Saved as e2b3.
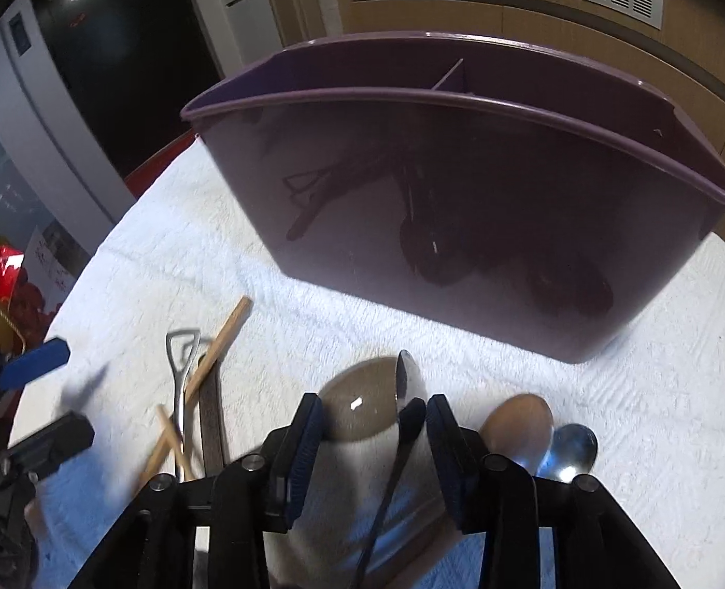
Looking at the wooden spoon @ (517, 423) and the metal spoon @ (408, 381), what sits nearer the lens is the wooden spoon.
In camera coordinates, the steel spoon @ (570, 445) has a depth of 8.8 centimetres.
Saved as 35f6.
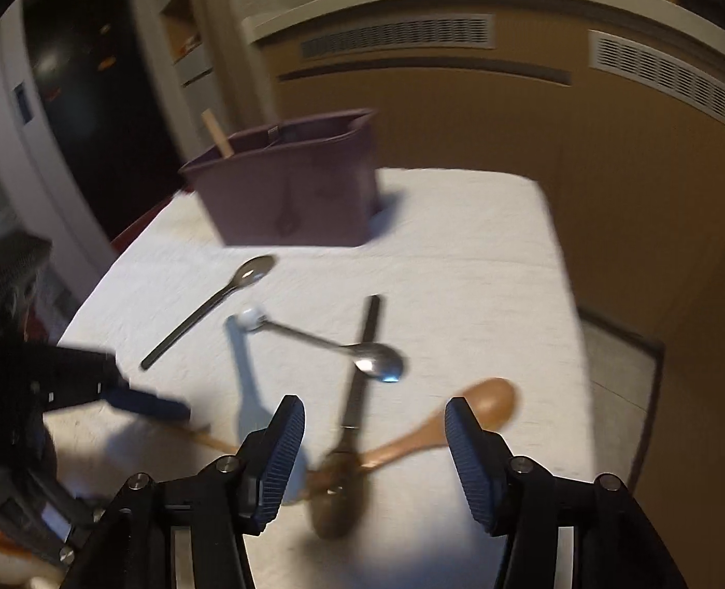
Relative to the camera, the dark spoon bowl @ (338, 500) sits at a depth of 14.4 centimetres.
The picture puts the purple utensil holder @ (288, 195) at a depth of 26.2 centimetres.
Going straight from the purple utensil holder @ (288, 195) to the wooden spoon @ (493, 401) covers 22.4 centimetres.
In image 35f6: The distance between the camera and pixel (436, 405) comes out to 17.4 centimetres.
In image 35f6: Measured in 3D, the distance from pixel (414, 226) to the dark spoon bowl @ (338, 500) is 24.1 centimetres.
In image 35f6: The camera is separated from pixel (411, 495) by 14.0 centimetres.
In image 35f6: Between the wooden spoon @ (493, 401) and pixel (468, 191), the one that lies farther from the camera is pixel (468, 191).
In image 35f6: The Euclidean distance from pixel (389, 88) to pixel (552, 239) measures 64.3 centimetres.
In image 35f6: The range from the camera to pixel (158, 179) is 193.6 centimetres.
